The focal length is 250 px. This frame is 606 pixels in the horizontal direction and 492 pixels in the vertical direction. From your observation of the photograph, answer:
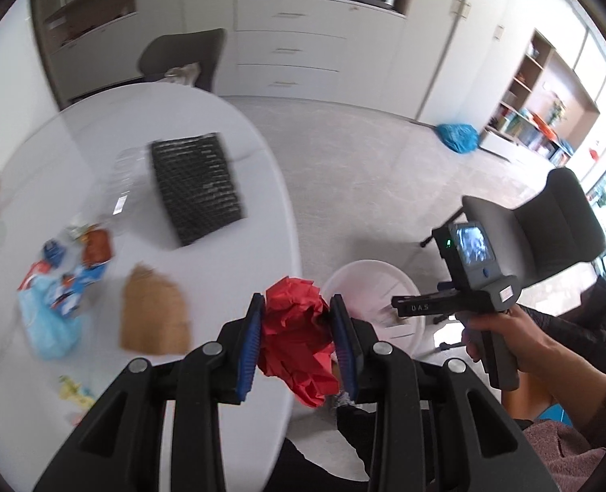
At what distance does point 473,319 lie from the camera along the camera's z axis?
203mm

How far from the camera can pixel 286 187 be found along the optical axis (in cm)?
133.2

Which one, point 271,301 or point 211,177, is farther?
point 211,177

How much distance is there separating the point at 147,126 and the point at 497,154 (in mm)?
3089

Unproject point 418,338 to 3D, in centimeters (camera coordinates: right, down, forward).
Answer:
(25.2, 20.2, 47.2)

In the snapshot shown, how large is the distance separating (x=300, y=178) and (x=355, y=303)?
0.885 meters

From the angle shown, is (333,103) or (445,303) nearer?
(445,303)

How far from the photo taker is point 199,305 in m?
0.252

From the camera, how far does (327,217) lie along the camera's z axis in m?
1.269

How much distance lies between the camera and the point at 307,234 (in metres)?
1.202

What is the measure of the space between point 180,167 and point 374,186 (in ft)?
4.364

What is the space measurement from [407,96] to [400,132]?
355 millimetres

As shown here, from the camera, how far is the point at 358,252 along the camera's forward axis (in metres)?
1.184

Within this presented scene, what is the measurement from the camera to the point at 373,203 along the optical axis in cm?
135.6

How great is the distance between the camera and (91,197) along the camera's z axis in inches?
11.90

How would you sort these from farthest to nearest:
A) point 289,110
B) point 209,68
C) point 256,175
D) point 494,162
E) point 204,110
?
point 494,162 → point 289,110 → point 209,68 → point 204,110 → point 256,175

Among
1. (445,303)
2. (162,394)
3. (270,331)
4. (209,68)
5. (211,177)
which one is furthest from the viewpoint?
(209,68)

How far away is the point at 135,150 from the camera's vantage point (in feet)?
1.187

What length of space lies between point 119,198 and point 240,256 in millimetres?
230

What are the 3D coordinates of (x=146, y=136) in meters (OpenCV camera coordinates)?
(-0.305, -0.214, 0.383)

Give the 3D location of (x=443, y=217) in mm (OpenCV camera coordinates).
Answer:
(895, -182, 1392)

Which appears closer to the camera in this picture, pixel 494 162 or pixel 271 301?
pixel 271 301

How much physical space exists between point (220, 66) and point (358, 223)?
5.245ft
